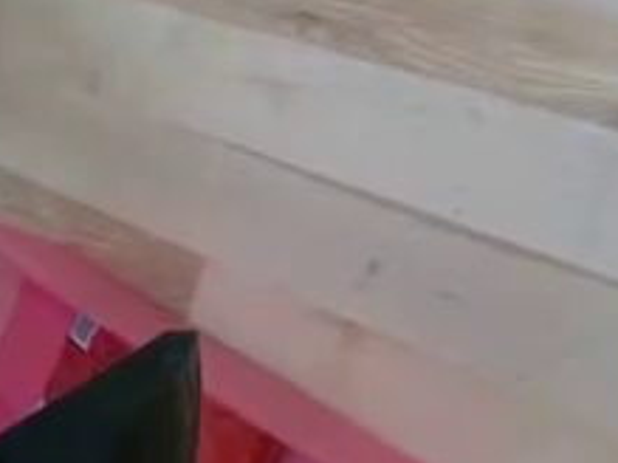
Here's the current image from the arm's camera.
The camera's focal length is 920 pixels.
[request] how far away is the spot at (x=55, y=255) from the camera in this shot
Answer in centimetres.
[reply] 36.3 centimetres
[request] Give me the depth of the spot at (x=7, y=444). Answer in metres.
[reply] 0.076 metres
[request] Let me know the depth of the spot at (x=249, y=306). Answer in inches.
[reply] 13.4 inches
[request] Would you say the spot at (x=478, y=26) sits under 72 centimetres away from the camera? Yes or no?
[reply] Yes
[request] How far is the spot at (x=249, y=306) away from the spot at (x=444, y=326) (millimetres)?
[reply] 76 millimetres
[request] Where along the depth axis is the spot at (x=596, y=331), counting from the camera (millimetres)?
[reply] 278 millimetres
